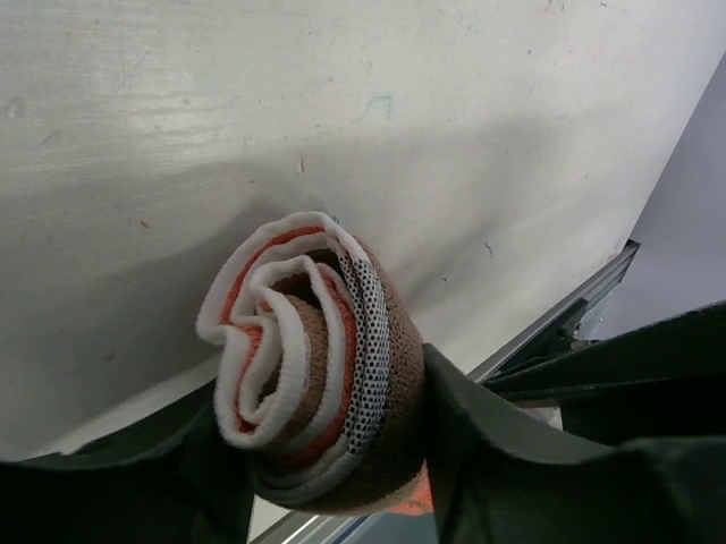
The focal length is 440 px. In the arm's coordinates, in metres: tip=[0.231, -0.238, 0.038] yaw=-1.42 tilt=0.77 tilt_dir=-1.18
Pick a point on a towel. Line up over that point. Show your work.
Towel: at (319, 393)
Spot straight below the gripper: (291, 303)
Offset right in the picture ~ -0.032 m (measured parallel to the ground, though from here the point appears right of the landing spot)
Offset up in the picture ~ 0.034 m (measured parallel to the ground, though from here the point appears below the landing spot)
Picture right, in the arm's axes = (cos(yaw), sin(yaw)) = (cos(-1.42), sin(-1.42)) = (0.150, -0.989)
Picture up, in the arm's axes = (-sin(yaw), cos(yaw)) = (0.989, 0.150)
Move = offset right * picture right + offset up * picture up = -0.032 * (0.150, -0.989) + 0.034 * (0.989, 0.150) = (0.029, 0.037) m
Goal = tip + move = (0.231, -0.238) + (0.029, 0.037) = (0.260, -0.201) m
Distance to move = sqrt(0.029**2 + 0.037**2) = 0.047 m
Already lined up (within 0.02 m)? 0.047 >= 0.02, so no
